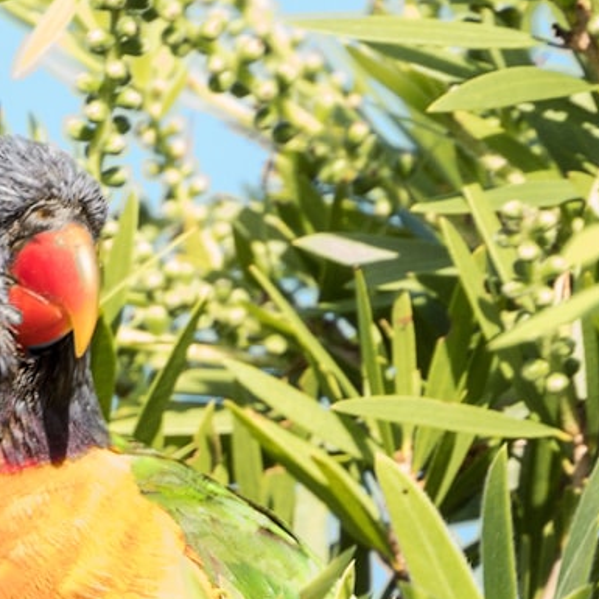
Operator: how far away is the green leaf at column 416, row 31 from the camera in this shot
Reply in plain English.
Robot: The estimated depth of the green leaf at column 416, row 31 from the camera is 38.0 centimetres.
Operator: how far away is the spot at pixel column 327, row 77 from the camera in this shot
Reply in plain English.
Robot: The estimated depth of the spot at pixel column 327, row 77 from the camera is 44.9 centimetres.
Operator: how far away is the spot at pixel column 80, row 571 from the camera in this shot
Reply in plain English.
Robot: The estimated depth of the spot at pixel column 80, row 571 from the camera is 41.7 centimetres.
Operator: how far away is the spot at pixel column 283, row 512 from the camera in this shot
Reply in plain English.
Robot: The estimated depth of the spot at pixel column 283, row 512 from the camera is 45.4 centimetres.
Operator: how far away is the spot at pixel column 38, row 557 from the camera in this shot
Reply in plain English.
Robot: The estimated depth of the spot at pixel column 38, row 557 from the camera is 41.9 centimetres.
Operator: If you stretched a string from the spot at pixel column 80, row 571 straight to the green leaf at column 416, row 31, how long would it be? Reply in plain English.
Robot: Measured point to point, the spot at pixel column 80, row 571 and the green leaf at column 416, row 31 are 11.1 centimetres apart.
